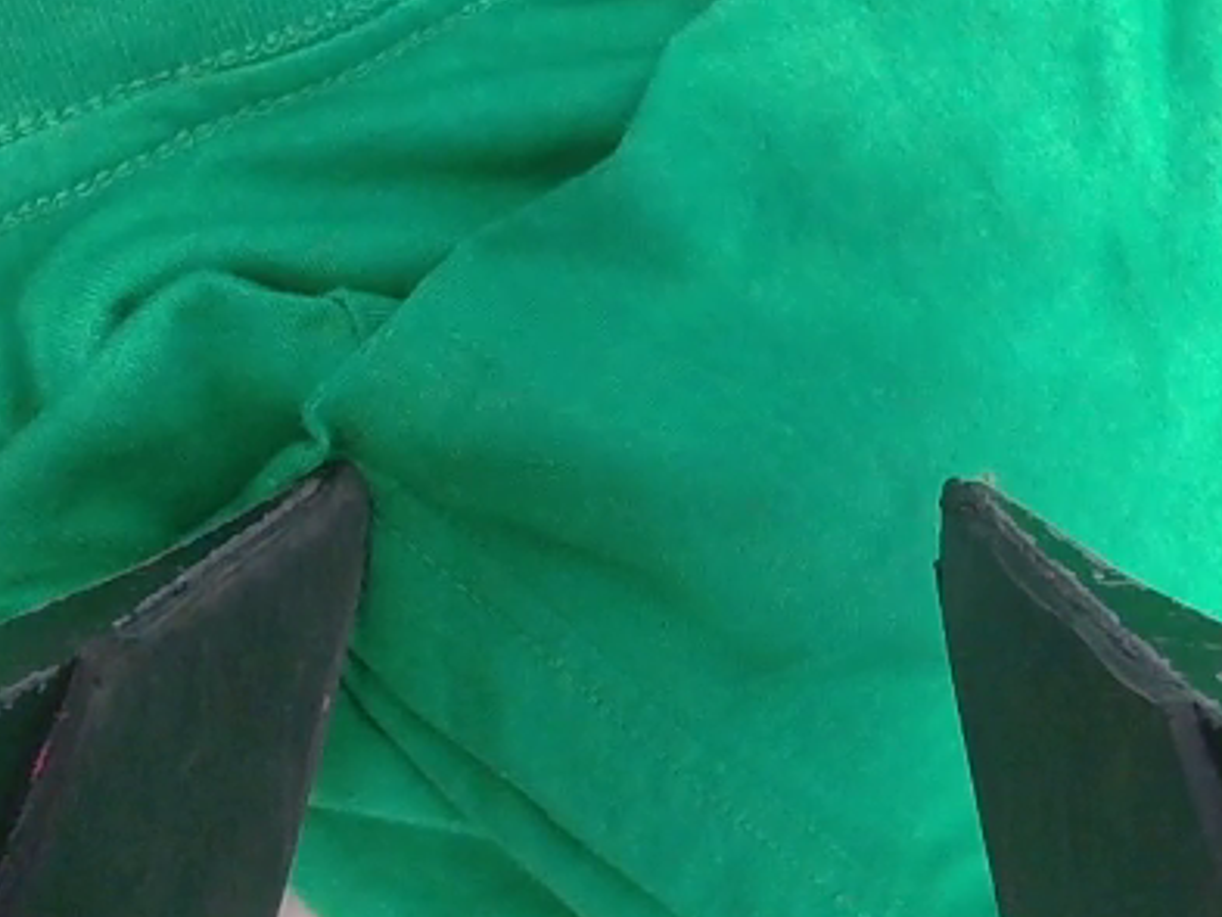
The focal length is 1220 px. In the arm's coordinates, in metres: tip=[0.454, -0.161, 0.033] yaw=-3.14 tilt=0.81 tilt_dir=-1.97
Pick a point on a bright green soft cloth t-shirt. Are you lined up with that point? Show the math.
Bright green soft cloth t-shirt: pixel (915, 66)
Spot straight below the gripper: (616, 480)
Error right in the picture ≈ 0.044 m
Error up in the picture ≈ 0.054 m
Picture right, in the arm's axes = (cos(yaw), sin(yaw)) = (cos(-3.14), sin(-3.14)) = (-1.000, -0.002)
Picture up, in the arm's axes = (-sin(yaw), cos(yaw)) = (0.002, -1.000)
Move = error right × picture right + error up × picture up = 0.044 × (-1.000, -0.002) + 0.054 × (0.002, -1.000) = (-0.044, -0.054) m
New position = tip + move = (0.454, -0.161) + (-0.044, -0.054) = (0.410, -0.215) m
Distance to move = √((-0.044)² + (-0.054)²) = 0.070 m
Lined up (within 0.02 m)? 0.070 ≥ 0.02, so no
